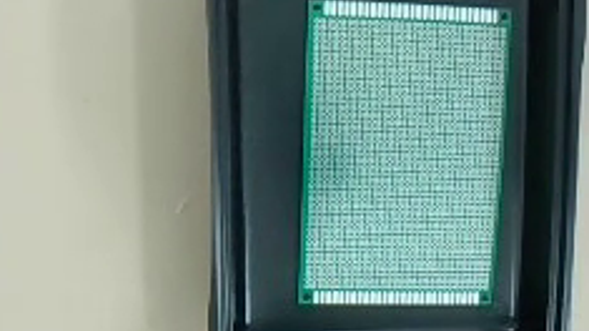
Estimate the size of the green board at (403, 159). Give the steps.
Actual size ≈ 11.9 cm
Opposite edges: (398, 305), (409, 4)
Size in the image = √((409 - 398)² + (305 - 4)²) = 301 px
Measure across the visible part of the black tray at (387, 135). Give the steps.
Actual size ≈ 13.2 cm
Opposite edges: (214, 135), (575, 135)
Size in the image = 575 - 214 = 361 px
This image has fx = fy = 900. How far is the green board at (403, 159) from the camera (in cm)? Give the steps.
Depth = focal length · actual size / size in the image = 900 · 11.9 / 301 = 35.6 cm
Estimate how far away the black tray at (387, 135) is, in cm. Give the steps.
Depth = focal length · actual size / size in the image = 900 · 13.2 / 361 = 32.9 cm
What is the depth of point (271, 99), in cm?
34.0
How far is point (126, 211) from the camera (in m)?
0.35
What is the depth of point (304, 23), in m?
0.34
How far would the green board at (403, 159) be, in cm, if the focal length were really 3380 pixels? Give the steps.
Depth = focal length · actual size / size in the image = 3380 · 11.9 / 301 = 133.6 cm
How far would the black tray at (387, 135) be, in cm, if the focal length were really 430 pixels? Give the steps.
Depth = focal length · actual size / size in the image = 430 · 13.2 / 361 = 15.7 cm
